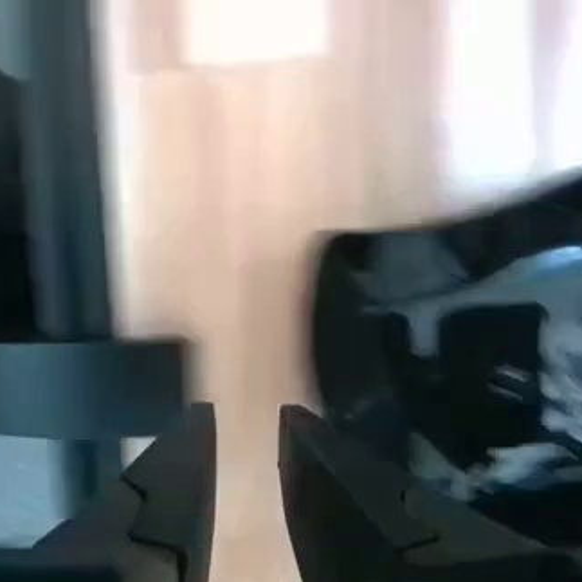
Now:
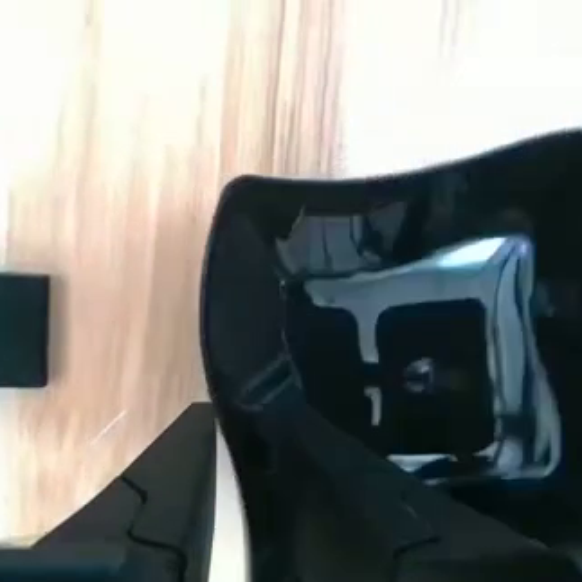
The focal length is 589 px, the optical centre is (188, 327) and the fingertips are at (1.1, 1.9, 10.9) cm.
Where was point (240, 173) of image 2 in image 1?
[337, 227]
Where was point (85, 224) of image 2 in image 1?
[209, 289]
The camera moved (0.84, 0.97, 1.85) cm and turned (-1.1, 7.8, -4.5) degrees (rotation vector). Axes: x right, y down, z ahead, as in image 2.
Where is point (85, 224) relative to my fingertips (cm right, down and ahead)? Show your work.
Same point in image 1: (209, 289)
Lens distortion: small
With the camera's turn undone = (209, 289) rotated by (1.1, -7.8, 4.5) degrees = (132, 276)
Parallax in y = 276 - 224 = 52 px
Pixels from centre = 276 - 327 = -51 px
Depth = (focal length · move down - pixels from centre · move ahead) / parallax = (589 · 0.97 - (-51) · 1.85) / 52 = (571.33 - (-94.35)) / 52 = 665.68 / 52 = 12.8 cm
Right of the camera = (x - centre x) · depth / focal length = (85 - 188) · 12.8 / 589 = -2.2 cm
Down from the camera = (y - centre y) · depth / focal length = (224 - 327) · 12.8 / 589 = -2.2 cm
Offset = (right, down, depth) - fingertips = (-2.2, -2.2, 12.8) - (1.1, 1.9, 10.9) = (-3.3, -4.1, 1.9) cm
Would closing now pinch that exact spot? no
